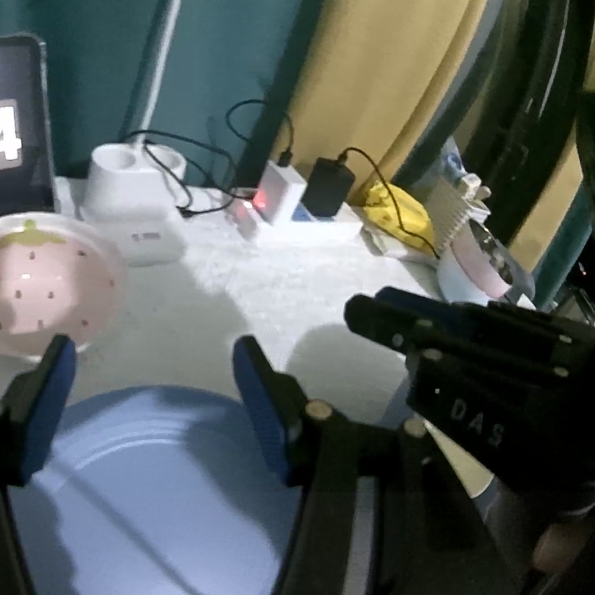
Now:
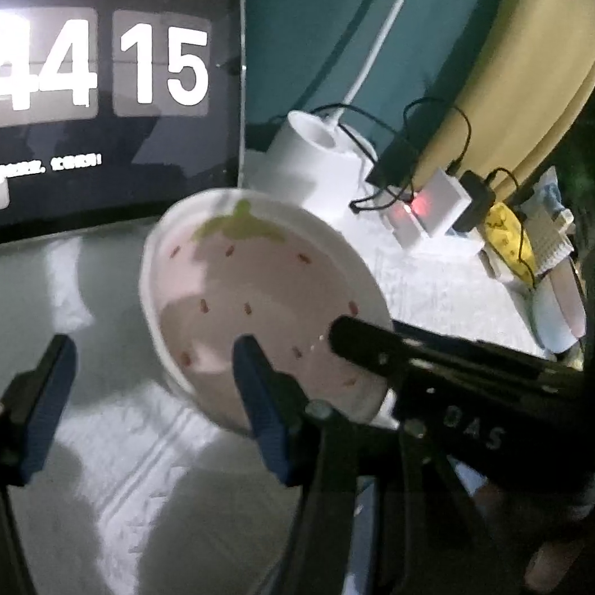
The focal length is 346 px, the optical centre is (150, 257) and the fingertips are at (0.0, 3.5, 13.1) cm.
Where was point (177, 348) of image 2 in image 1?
out of view
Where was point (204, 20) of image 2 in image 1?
[11, 100]
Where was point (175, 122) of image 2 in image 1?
out of view
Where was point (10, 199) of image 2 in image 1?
out of view
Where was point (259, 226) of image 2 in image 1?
[45, 235]
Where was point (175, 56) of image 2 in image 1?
out of view
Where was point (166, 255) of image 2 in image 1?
out of view
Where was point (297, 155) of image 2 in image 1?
[105, 177]
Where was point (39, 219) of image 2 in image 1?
out of view
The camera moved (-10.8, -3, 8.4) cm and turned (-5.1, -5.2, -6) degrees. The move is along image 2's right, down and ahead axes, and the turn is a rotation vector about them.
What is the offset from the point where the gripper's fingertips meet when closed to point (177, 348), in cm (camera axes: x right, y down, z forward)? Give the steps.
Same point in image 1: out of view, so can't triangulate
Estimated depth ≈ 15.8 cm
Right of the camera ≈ 1.3 cm
Down from the camera ≈ 4.3 cm
From the fingertips = (right, down, depth) - fingertips = (1.3, 4.3, 15.8) - (0.0, 3.5, 13.1) = (1.3, 0.8, 2.7) cm
Between the fingers? no
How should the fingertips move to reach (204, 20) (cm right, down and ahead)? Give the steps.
Same point in image 1: (11, 100)
Lens distortion: too large to triangulate
Estimated depth ≈ 16.3 cm
Right of the camera ≈ 3.1 cm
Down from the camera ≈ -13.6 cm
From the fingertips = (right, down, depth) - fingertips = (3.1, -13.6, 16.3) - (0.0, 3.5, 13.1) = (3.1, -17.1, 3.2) cm
Between the fingers? no
